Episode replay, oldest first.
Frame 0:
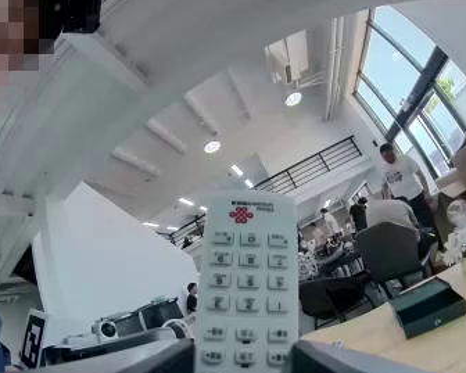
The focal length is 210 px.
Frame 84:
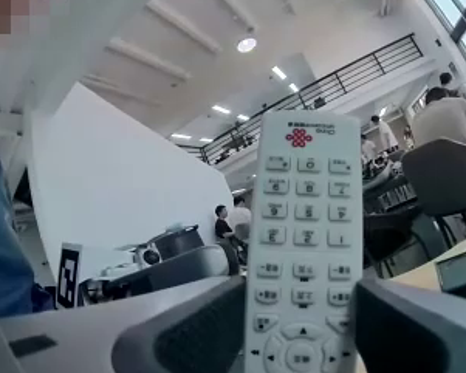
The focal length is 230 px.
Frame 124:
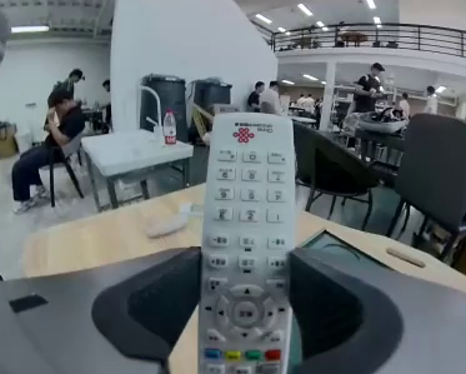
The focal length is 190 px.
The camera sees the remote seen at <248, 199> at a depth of 0.10 meters.
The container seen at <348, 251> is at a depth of 0.34 meters.
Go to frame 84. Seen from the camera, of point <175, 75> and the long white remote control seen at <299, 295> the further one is point <175, 75>.
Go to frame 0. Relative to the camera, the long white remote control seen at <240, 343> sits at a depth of 0.08 meters.
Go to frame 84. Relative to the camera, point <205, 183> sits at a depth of 4.98 meters.
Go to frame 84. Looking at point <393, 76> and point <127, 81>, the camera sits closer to point <393, 76>.
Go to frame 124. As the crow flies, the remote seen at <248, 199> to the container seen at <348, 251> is 0.34 meters.
